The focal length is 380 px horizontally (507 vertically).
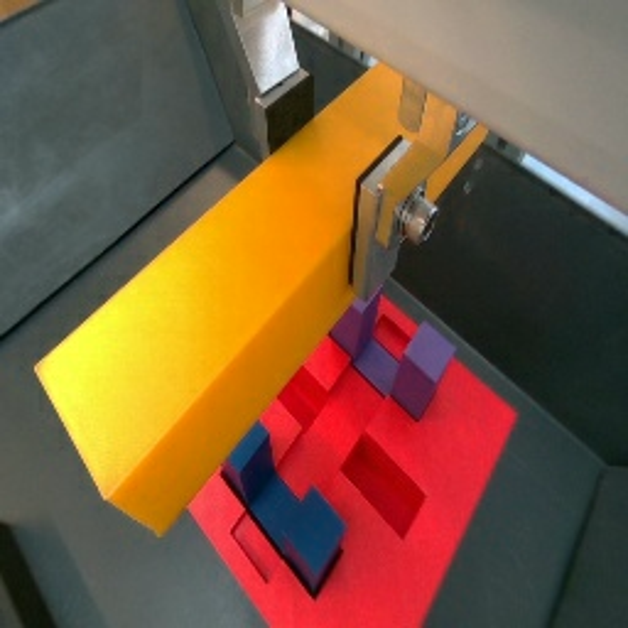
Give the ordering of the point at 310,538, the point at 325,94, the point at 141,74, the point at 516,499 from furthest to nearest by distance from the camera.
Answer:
the point at 141,74 → the point at 325,94 → the point at 516,499 → the point at 310,538

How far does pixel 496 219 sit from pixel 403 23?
1.031ft

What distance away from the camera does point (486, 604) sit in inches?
12.62

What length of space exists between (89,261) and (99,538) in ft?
0.81

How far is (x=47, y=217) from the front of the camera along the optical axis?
1.442 ft

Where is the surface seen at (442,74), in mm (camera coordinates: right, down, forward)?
(23, -30, 64)

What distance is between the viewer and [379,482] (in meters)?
0.35

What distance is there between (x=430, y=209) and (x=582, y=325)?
0.30m

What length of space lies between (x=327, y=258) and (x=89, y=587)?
0.34m

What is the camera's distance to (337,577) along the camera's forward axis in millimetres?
279

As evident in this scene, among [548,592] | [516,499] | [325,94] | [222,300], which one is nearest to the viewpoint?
[222,300]

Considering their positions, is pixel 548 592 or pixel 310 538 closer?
pixel 310 538

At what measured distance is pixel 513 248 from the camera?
13.38 inches

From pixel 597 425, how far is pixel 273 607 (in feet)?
1.05

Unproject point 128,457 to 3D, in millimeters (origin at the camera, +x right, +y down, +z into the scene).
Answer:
(-41, 25, 88)

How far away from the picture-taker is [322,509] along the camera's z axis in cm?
24.7

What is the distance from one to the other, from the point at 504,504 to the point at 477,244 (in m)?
0.18

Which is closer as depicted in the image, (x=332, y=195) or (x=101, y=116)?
(x=332, y=195)

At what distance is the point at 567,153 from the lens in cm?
5.5

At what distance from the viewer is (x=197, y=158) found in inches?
20.98

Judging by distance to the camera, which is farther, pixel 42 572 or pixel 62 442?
pixel 62 442

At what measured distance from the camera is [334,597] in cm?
27.3

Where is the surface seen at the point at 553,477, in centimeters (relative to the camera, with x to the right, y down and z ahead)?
(23.7, 11.8, 36.6)
